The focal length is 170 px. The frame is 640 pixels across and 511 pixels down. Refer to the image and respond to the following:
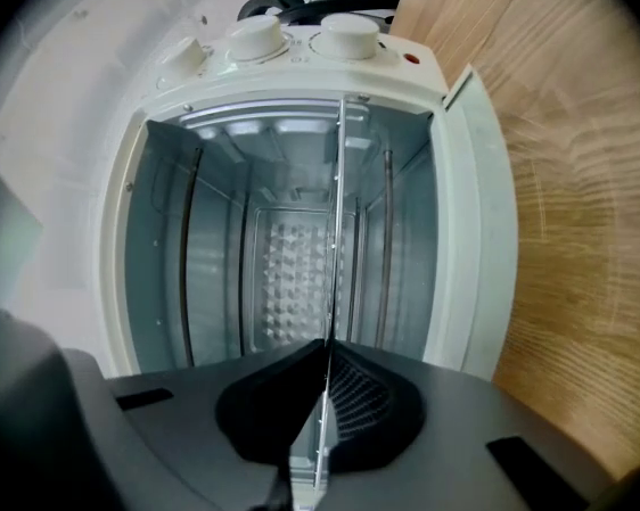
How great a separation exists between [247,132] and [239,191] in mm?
124

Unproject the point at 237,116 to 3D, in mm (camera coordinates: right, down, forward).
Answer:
(-58, -96, 95)

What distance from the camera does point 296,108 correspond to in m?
0.09

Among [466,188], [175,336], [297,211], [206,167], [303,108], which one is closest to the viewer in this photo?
[466,188]

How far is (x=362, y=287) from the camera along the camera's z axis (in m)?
0.28

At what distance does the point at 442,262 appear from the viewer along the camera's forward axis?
3.25 inches

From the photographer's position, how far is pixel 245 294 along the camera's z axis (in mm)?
281

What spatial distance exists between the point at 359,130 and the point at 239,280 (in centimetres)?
26.7

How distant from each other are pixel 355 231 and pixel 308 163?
15.9 cm

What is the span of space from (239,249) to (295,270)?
101 mm

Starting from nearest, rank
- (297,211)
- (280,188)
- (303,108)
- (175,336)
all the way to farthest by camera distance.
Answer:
(303,108)
(175,336)
(280,188)
(297,211)

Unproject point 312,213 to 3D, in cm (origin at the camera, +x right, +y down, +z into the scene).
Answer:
(-1.3, -7.4, 29.9)

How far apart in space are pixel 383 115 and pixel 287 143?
0.08m

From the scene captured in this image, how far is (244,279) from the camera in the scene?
0.28 metres

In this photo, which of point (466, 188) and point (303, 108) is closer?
point (466, 188)

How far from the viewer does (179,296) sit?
0.452ft

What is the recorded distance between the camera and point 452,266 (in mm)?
76

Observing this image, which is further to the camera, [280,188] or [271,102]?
[280,188]

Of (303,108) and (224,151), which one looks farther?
(224,151)

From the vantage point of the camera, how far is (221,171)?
16.7 cm

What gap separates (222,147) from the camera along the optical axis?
0.13 metres

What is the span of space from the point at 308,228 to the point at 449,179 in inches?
9.56

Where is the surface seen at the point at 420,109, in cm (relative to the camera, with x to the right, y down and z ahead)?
(6.1, -9.0, 7.7)
